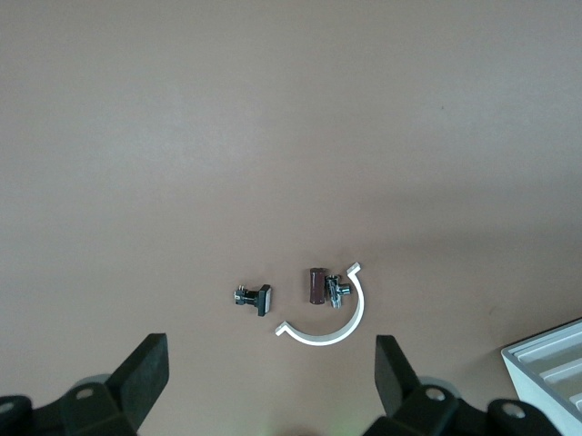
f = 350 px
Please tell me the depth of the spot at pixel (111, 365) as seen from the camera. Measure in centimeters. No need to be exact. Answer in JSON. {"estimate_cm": 69}
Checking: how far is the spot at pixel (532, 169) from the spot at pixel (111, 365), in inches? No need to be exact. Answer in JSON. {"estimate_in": 34}
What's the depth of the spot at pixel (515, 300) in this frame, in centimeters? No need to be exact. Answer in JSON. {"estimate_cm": 65}
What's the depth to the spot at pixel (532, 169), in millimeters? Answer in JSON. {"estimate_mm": 609}
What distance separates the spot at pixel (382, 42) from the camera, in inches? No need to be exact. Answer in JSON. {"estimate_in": 23}
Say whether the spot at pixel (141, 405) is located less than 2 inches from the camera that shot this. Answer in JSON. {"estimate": false}
